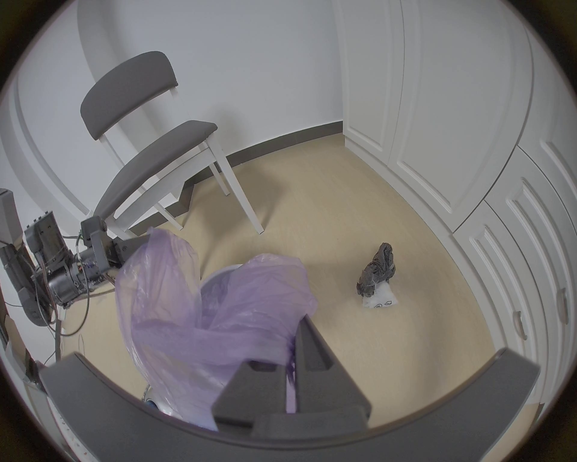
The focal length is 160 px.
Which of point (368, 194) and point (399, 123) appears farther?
point (368, 194)

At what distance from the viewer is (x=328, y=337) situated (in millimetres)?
390

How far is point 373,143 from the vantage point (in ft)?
2.068

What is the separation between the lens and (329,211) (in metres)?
0.640

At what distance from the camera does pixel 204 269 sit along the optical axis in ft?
1.955

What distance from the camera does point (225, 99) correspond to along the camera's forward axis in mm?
670

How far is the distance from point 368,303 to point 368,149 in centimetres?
70.7

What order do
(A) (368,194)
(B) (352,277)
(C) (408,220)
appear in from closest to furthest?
(B) (352,277) < (C) (408,220) < (A) (368,194)

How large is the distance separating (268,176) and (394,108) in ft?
2.268

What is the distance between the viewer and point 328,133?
1019 mm

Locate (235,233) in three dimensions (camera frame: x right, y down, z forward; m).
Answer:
(-0.235, 0.009, 0.669)

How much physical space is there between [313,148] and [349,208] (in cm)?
57.2

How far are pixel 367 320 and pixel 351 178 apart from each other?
2.065 ft

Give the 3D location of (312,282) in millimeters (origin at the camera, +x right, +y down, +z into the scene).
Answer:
(79, 166, 491)

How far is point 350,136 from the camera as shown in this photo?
0.777 meters

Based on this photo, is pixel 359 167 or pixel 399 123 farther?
pixel 359 167

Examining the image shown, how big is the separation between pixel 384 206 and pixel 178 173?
73.6cm

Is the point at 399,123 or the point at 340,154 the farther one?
the point at 340,154

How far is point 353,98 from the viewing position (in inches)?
23.11

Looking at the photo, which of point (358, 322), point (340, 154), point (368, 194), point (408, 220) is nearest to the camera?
point (358, 322)

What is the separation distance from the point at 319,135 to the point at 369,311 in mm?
1115

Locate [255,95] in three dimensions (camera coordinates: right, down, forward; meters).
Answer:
(-0.186, -0.775, 0.703)

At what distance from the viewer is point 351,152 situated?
2.818 feet
